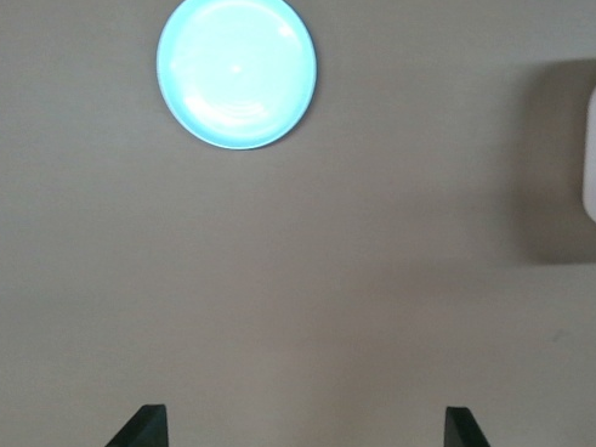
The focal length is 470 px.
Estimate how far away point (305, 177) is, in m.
0.599
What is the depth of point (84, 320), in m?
0.637
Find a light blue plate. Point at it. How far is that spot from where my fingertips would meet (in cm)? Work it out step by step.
Where the fingertips would meet: pixel (305, 433), depth ≈ 16.4 cm
Light blue plate: pixel (236, 58), depth ≈ 56.1 cm
Ahead = object depth - fingertip depth = 56.1 - 16.4 = 39.7 cm
Right of the fingertips ≈ -10.8 cm
Down from the fingertips ≈ -29.7 cm
Total distance = sqrt(ahead^2 + right^2 + down^2) = sqrt(39.7^2 + (-10.8)^2 + (-29.7)^2) = 50.7 cm
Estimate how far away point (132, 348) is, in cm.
64.6
